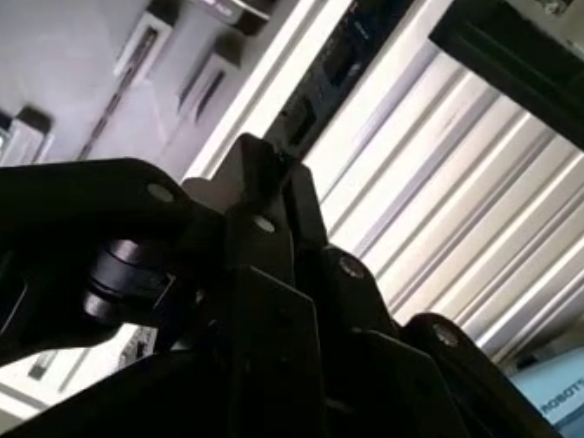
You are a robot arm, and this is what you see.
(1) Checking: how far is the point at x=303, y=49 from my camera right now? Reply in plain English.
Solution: Seen from the camera, the point at x=303, y=49 lies at a depth of 33.8 cm.
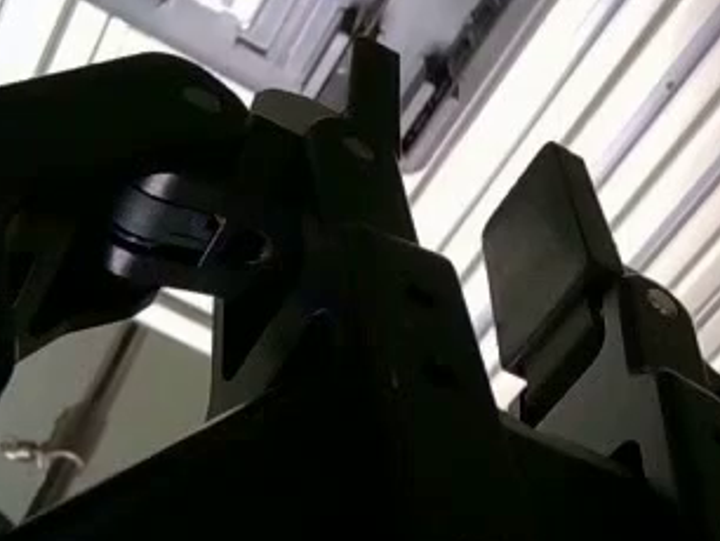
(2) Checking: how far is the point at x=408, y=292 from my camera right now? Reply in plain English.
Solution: Seen from the camera, the point at x=408, y=292 lies at a depth of 8.8 cm.
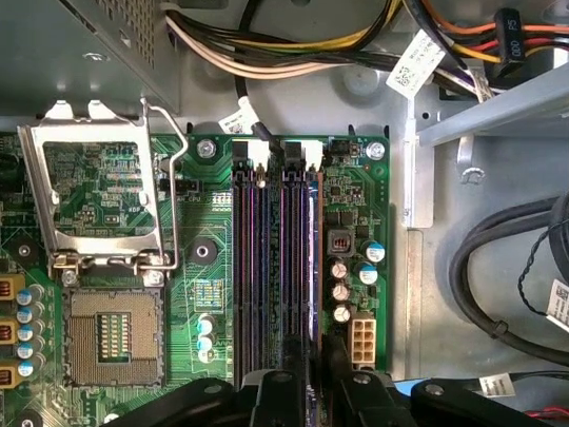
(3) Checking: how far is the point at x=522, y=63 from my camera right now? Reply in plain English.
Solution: Seen from the camera, the point at x=522, y=63 lies at a depth of 15.5 cm.
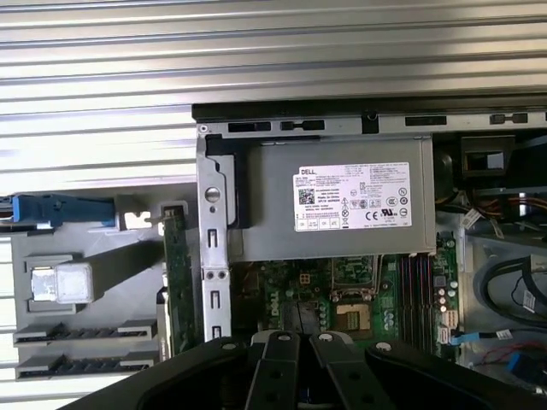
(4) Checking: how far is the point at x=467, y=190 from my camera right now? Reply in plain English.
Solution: Seen from the camera, the point at x=467, y=190 lies at a depth of 32.9 cm.
